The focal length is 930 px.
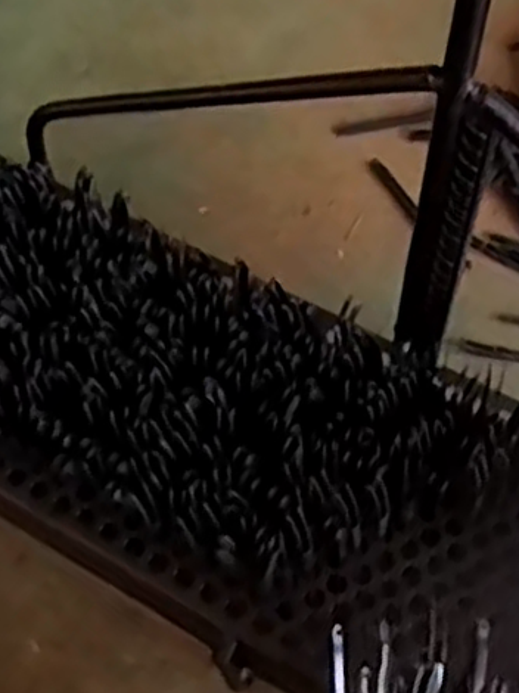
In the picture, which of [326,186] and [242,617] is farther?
[326,186]

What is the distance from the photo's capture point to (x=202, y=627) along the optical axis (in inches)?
14.32

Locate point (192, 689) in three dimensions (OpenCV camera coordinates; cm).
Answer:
(-2.9, 15.2, 43.0)

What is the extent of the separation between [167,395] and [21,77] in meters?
0.348

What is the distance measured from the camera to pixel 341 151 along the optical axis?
0.569 meters

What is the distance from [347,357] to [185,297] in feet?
0.242

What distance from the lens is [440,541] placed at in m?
0.374

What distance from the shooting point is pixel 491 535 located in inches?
14.79

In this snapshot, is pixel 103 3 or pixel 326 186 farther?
pixel 103 3

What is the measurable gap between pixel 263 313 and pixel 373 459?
3.07 inches

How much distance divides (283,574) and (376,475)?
0.177 feet

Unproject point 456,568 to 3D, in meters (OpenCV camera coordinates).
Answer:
(0.078, 0.087, 0.369)

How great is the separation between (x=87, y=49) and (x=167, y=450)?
0.375 m

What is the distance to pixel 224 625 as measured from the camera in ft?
1.184

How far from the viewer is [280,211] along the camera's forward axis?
0.555 m

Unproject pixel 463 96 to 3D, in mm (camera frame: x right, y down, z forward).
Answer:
(64, -79, 283)

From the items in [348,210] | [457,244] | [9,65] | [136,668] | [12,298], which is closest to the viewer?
[457,244]

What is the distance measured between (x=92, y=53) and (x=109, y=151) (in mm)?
100

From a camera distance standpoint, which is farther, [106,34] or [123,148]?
[106,34]

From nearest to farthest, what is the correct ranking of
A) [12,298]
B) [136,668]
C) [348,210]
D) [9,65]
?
[12,298] < [136,668] < [348,210] < [9,65]

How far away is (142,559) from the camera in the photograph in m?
0.378

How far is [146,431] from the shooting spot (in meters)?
0.364

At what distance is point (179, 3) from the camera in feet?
2.057
